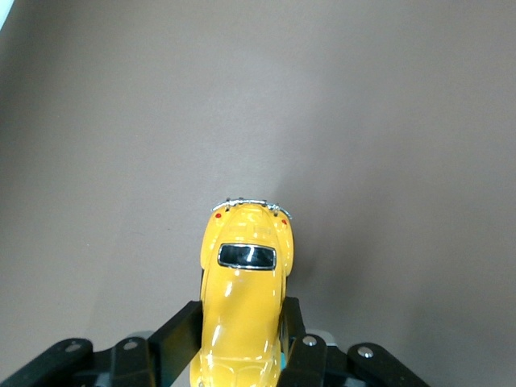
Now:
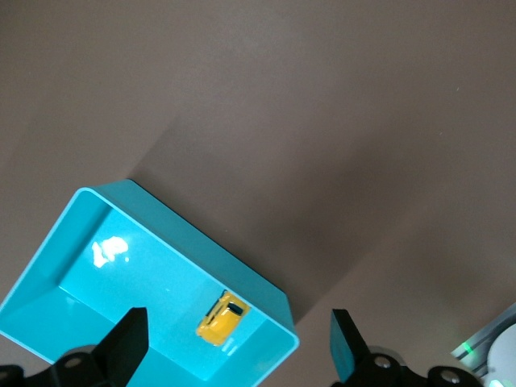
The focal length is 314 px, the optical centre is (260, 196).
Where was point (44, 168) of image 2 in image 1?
hidden
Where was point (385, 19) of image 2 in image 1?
[468, 59]
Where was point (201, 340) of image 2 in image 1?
out of view
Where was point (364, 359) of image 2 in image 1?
on the gripper
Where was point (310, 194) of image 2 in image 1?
[461, 279]
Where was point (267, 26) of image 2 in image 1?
[342, 107]
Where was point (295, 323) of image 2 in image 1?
out of view
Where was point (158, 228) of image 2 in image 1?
out of view
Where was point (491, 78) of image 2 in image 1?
out of view
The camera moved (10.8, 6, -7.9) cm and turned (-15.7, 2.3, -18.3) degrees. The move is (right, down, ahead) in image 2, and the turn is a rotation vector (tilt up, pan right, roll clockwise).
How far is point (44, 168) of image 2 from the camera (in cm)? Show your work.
Same point in image 1: hidden, so can't triangulate
Depth by eye: about 44.2 cm
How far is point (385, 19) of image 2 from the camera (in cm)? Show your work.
Same point in image 1: (468, 59)
Lens distortion: small
Corrected for the turn = (468, 59) rotated by (15.7, -2.3, 18.3) degrees = (528, 33)
Parallax in x = 528 - 385 = 143 px
Pixels from centre = 528 - 260 = 268 px
Depth = (focal length * move right - pixels from centre * move ahead) / parallax = (314 * 10.8 - 268 * (-7.9)) / 143 = (3391.2 - (-2117.2)) / 143 = 5508.4 / 143 = 38.5 cm
